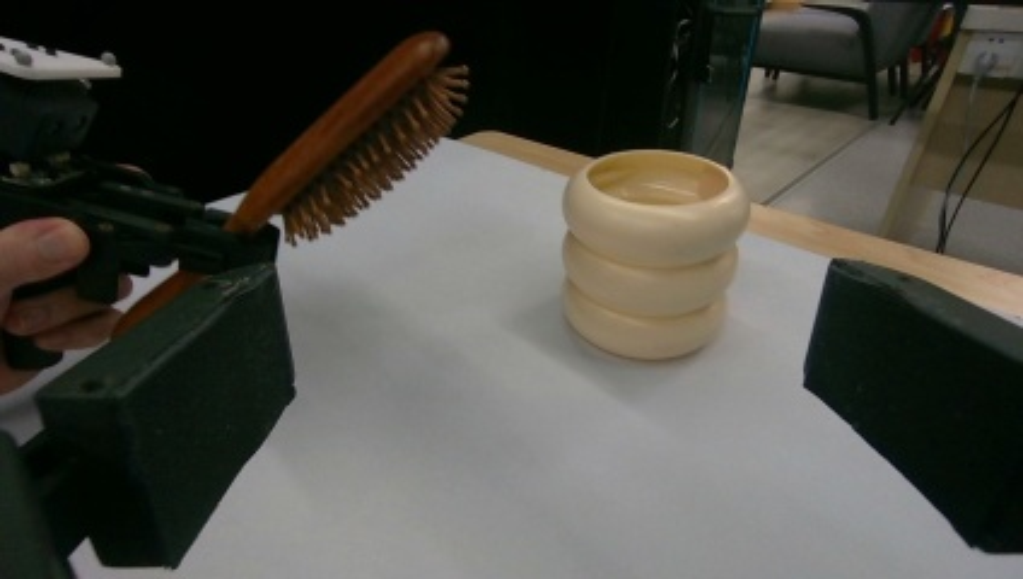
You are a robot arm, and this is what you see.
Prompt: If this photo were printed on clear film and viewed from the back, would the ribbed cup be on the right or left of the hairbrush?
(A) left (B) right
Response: (A)

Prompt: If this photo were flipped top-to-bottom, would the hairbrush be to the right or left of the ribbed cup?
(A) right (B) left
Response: (B)

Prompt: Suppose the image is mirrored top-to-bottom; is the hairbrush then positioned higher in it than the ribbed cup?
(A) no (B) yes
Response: (A)

